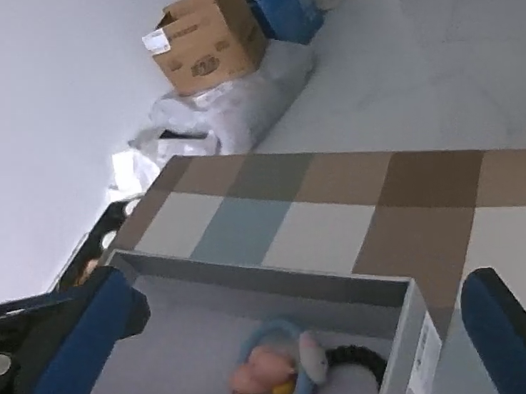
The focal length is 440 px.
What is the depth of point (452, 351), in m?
0.18
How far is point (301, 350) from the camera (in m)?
0.19
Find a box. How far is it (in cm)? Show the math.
Location: (207, 39)
Opposite edges: (158, 64), (253, 17)
Size in pixels = √((253 − 158)² + (64 − 17)²) = 106 px
Real size ≈ 29.0 cm
Distance from the camera = focal length × real size / size in pixels = 440 × 29.0 / 106 = 120.4 cm
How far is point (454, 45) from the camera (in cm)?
108.1
